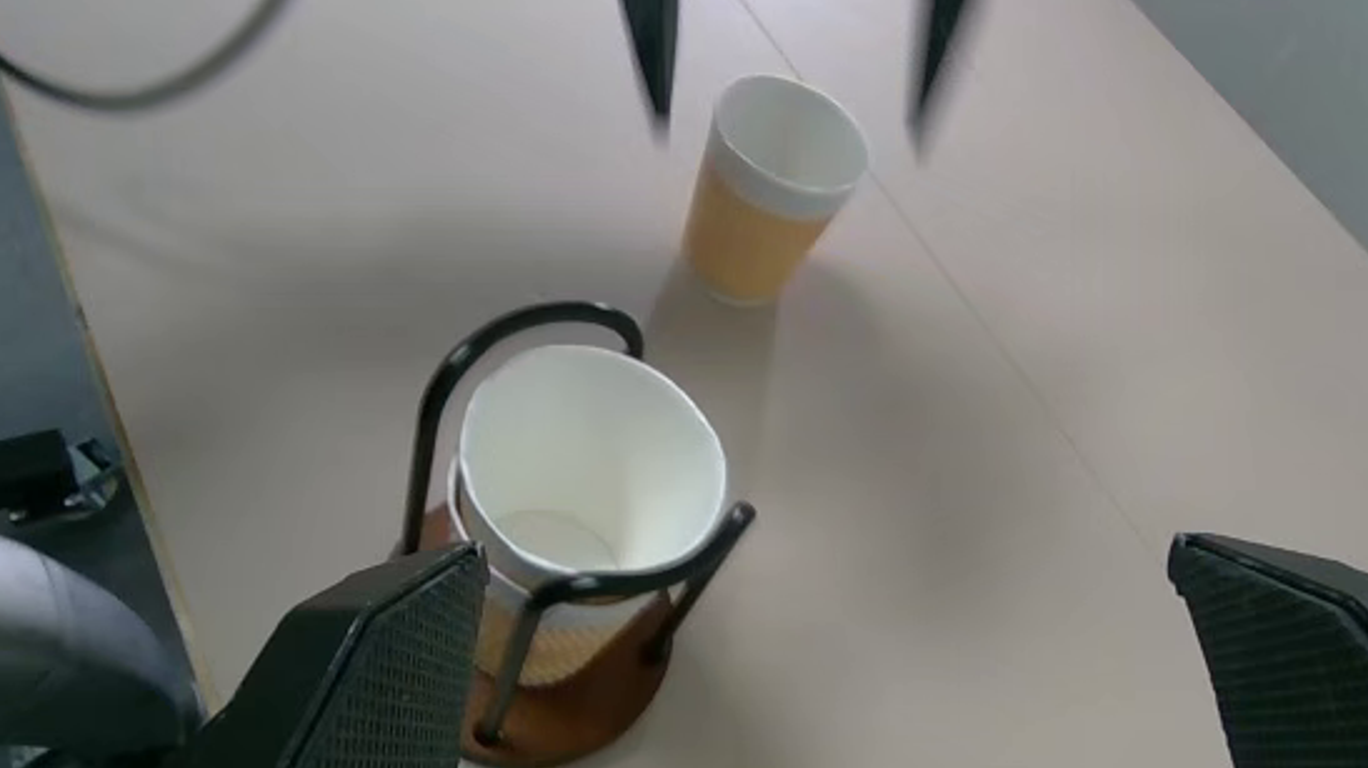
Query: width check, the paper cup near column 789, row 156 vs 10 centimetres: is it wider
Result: No.
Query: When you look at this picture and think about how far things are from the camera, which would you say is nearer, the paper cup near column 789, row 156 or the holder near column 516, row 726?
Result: The holder.
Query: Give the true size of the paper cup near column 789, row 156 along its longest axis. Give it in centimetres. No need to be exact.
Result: 10 centimetres.
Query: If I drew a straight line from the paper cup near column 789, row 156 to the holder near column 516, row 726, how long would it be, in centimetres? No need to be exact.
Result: 28 centimetres.
